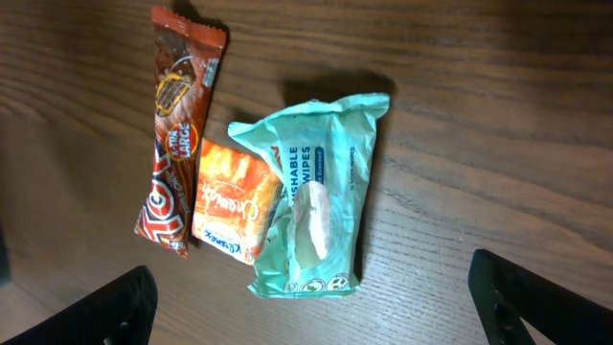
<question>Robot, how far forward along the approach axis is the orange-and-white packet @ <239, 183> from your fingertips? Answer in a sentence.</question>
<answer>Moving straight along its axis, the tool tip reaches the level of the orange-and-white packet @ <239, 183> after 3.7 inches.</answer>
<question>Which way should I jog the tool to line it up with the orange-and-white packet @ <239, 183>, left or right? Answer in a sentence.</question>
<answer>Relative to the gripper, the orange-and-white packet @ <239, 183> is on the left.</answer>
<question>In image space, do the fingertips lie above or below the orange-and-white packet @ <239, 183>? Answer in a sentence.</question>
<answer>The fingertips appear below the orange-and-white packet @ <239, 183> in the frame.</answer>
